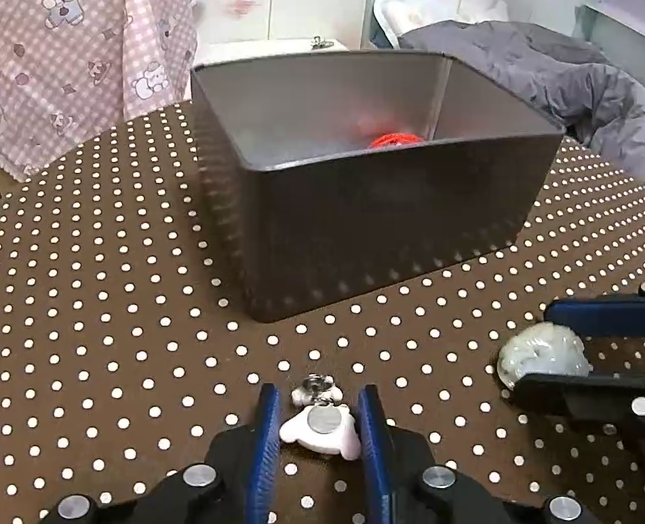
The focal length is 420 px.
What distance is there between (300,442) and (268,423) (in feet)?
0.08

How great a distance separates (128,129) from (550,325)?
0.27 meters

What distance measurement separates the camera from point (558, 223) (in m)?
0.22

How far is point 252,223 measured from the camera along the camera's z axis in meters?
0.12

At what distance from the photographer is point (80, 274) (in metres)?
0.16

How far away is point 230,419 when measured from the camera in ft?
0.42

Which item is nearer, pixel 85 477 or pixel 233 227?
pixel 85 477

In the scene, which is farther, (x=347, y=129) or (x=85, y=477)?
(x=347, y=129)

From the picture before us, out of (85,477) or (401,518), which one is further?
(85,477)

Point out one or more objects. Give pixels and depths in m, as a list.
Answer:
- pink checked cloth [66, 46]: 0.640 m
- pendant [540, 354]: 0.142 m
- dark grey bin [372, 195]: 0.131 m
- brown white-dotted cloth [80, 351]: 0.137 m

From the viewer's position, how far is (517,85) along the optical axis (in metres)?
1.04

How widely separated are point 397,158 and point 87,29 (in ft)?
2.70

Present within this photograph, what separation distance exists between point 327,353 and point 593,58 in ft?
5.53

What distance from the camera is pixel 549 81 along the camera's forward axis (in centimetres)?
98.4

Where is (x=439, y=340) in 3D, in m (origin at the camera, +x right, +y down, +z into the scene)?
(0.045, 0.030, 0.156)

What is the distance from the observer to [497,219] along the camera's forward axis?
6.96 inches

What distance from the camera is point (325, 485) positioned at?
114 millimetres

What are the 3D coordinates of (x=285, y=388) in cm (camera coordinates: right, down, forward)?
(-1.3, 4.2, 13.7)
